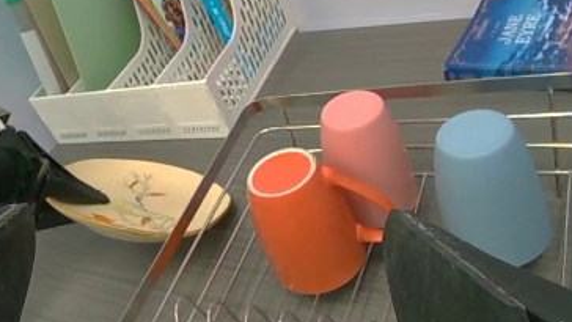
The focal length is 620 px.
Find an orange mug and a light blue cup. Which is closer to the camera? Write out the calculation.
Orange mug: pixel (315, 242), depth ≈ 48.0 cm
Light blue cup: pixel (492, 200), depth ≈ 42.1 cm
Compare the depths: 42.1 < 48.0
Closer to the camera: light blue cup
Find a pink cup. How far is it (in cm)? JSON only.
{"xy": [360, 132], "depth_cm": 48.8}
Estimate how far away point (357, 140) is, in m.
0.491
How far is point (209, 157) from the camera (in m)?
0.769
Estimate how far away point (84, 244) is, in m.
0.739
